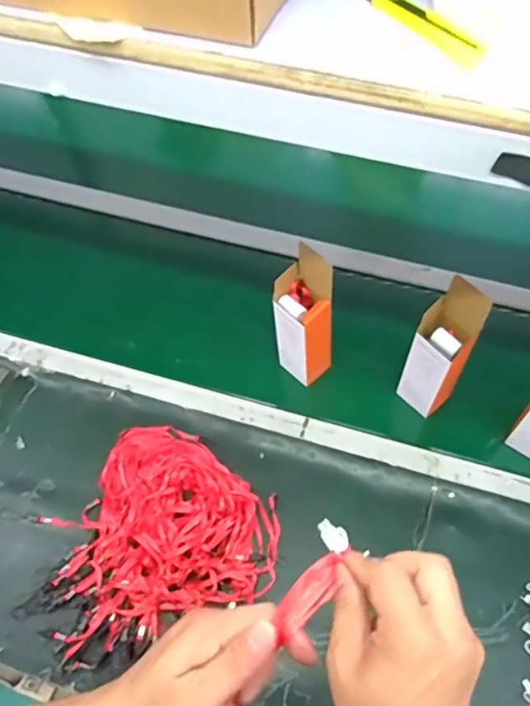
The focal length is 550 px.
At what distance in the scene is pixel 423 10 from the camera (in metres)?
0.40

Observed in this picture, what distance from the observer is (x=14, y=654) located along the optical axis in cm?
70.0

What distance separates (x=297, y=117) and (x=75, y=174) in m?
1.21

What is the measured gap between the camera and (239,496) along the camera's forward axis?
30.25 inches

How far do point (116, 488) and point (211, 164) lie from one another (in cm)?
101.4

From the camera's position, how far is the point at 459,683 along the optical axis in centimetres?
28.0

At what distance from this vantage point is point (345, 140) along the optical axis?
16.24 inches

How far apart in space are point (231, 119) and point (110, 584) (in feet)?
1.89

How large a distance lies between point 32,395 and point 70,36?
24.39 inches

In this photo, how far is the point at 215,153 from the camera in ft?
4.92

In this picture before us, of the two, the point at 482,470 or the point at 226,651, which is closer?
the point at 226,651

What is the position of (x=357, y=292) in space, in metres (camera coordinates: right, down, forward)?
(0.163, -0.105, 0.962)

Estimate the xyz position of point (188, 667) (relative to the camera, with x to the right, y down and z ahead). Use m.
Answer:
(-0.045, 0.188, 0.315)

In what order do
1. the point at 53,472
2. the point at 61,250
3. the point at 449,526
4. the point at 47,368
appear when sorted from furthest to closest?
the point at 61,250 > the point at 47,368 > the point at 53,472 > the point at 449,526

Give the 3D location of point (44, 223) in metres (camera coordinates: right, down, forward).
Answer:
(-0.427, -0.247, 1.138)

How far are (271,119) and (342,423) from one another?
0.54 m

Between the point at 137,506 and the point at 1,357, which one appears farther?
the point at 1,357

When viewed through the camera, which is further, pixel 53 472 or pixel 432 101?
pixel 53 472

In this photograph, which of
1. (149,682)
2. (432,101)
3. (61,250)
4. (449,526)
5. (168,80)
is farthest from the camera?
(61,250)

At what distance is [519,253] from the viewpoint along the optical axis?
1.04 meters

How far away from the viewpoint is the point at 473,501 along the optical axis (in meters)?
0.75

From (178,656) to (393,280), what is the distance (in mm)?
772

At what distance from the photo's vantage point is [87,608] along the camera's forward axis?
0.71 meters
